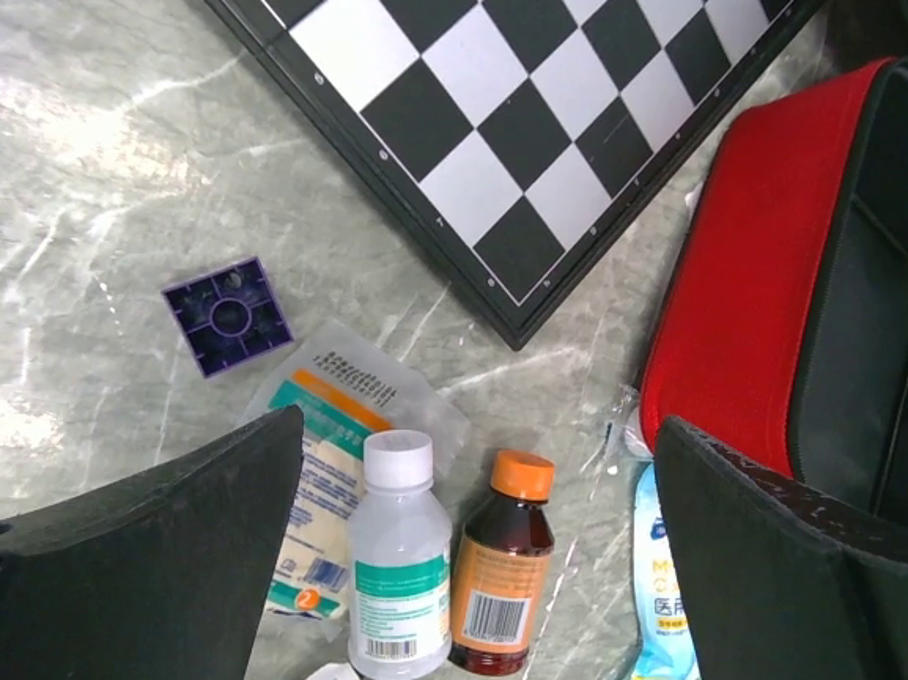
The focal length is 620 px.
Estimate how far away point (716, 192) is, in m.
0.335
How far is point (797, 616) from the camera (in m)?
0.077
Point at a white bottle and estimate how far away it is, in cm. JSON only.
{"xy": [400, 526], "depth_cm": 25.1}
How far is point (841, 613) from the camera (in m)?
0.067
